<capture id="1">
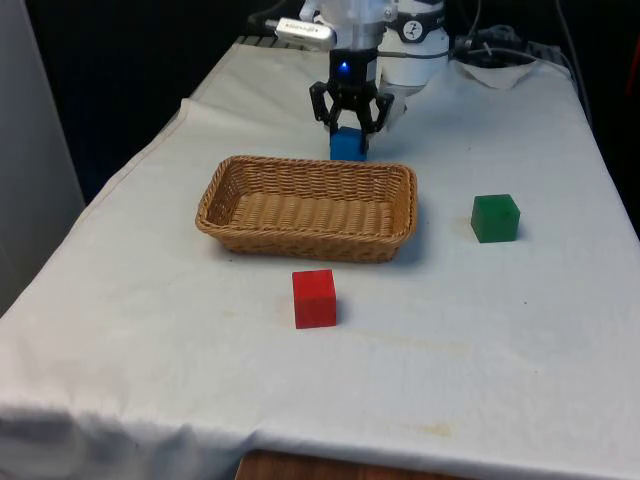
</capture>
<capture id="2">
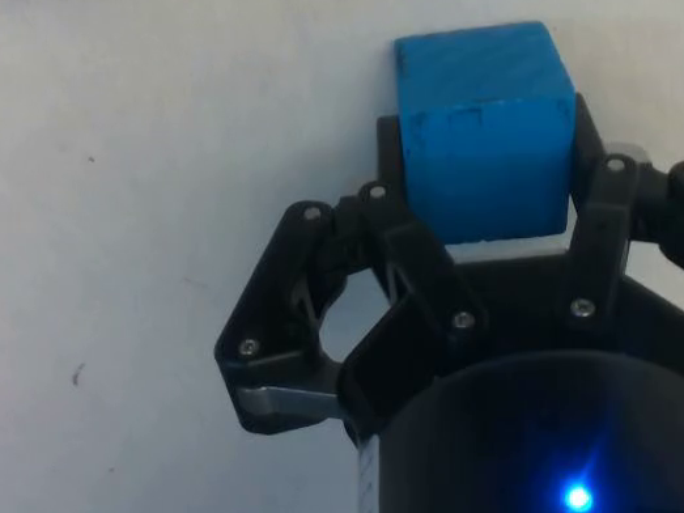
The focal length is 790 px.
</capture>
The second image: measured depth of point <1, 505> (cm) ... 42.5
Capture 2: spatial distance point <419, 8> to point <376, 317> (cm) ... 13.8
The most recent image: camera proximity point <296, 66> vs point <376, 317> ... point <296, 66>
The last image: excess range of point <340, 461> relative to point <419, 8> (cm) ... 14.8
